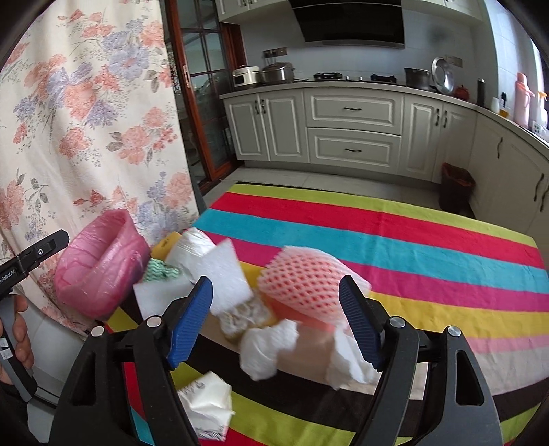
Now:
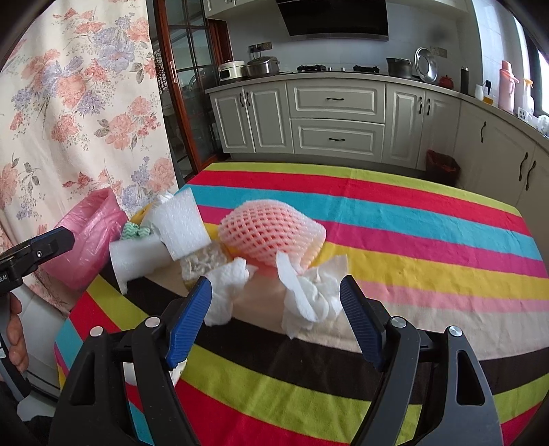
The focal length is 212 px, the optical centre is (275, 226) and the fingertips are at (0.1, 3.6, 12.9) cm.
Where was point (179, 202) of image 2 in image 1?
[218, 255]
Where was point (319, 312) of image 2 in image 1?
[366, 372]
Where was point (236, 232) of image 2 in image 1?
[281, 287]
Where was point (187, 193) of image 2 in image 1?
[225, 245]
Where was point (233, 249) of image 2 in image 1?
[275, 300]
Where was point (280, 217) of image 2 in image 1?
[327, 274]
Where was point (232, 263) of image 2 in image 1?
[281, 326]
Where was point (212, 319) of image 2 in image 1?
[258, 375]
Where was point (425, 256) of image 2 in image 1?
[453, 301]
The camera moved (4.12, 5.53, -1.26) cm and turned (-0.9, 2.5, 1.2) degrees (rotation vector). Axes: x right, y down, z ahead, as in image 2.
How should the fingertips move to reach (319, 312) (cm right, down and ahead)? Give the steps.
In image 1: (366, 372)
Lens distortion: too large to triangulate
Depth ≈ 16.3 cm
Right of the camera ≈ 3.6 cm
Down from the camera ≈ 7.0 cm
Offset = (right, down, depth) − fingertips = (3.6, 7.0, 16.3) − (0.1, 3.6, 12.9) = (3.5, 3.4, 3.4) cm
Between the fingers? no
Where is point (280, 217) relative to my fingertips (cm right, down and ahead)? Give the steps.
In image 1: (327, 274)
Lens distortion: small
Corrected for the turn = (327, 274) rotated by (0.9, -2.5, -1.2) degrees = (318, 269)
Parallax in y = 269 − 217 = 52 px
Pixels from centre = 269 − 226 = 43 px
Depth = (focal length × move down − pixels from centre × move ahead) / parallax = (212 × 5.53 − 43 × (-1.26)) / 52 = (1172.36 − (-54.18)) / 52 = 1226.54 / 52 = 23.6 cm
Right of the camera = (x − centre x) × depth / focal length = (280 − 275) × 23.6 / 212 = 0.6 cm
Down from the camera = (y − centre y) × depth / focal length = (217 − 226) × 23.6 / 212 = -1.0 cm
Offset = (right, down, depth) − fingertips = (0.6, -1.0, 23.6) − (0.1, 3.6, 12.9) = (0.5, -4.6, 10.7) cm
Between the fingers? no
